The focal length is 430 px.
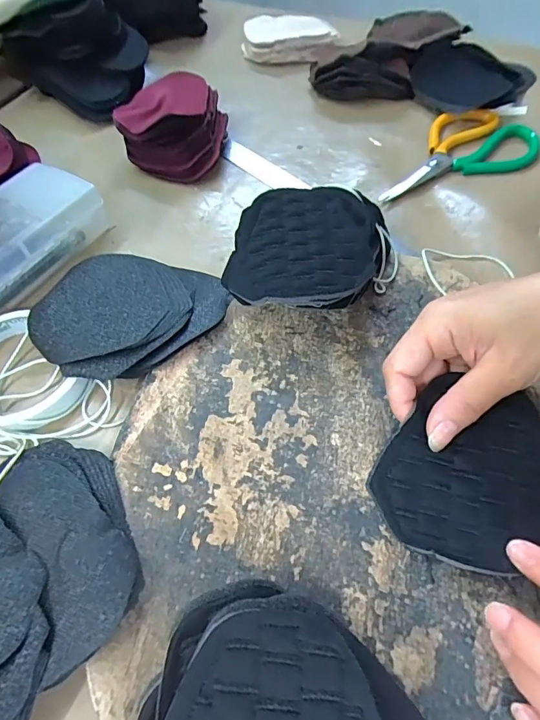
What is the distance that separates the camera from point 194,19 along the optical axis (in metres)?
0.517

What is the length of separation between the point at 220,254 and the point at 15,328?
0.534 ft

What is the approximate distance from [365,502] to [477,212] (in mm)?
296

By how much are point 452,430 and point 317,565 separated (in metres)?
0.101

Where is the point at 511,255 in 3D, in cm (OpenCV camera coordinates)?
(20.8, -9.0, 37.3)

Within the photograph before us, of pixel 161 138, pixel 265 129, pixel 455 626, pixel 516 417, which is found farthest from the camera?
pixel 265 129

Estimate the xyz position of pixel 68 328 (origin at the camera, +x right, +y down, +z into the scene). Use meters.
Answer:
(-0.133, -0.021, 0.286)

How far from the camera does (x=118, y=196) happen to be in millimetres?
393

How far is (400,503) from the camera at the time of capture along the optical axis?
0.233m

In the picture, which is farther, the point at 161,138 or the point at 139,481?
the point at 161,138

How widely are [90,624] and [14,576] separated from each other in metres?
0.046

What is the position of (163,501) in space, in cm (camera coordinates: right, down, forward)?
(-6.0, 7.9, 24.1)

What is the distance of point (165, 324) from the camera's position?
0.288m

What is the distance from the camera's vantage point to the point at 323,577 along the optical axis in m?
0.222

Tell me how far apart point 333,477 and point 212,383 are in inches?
3.80

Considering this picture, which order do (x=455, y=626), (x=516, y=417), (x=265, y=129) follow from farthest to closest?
(x=265, y=129), (x=516, y=417), (x=455, y=626)

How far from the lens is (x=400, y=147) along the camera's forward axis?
1.465 feet

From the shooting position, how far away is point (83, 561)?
0.215 m

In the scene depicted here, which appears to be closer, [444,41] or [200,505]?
[200,505]

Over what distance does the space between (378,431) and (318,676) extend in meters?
0.136

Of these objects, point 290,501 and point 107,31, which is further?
point 107,31

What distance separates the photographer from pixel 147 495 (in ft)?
0.796

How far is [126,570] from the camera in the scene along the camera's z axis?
0.705ft
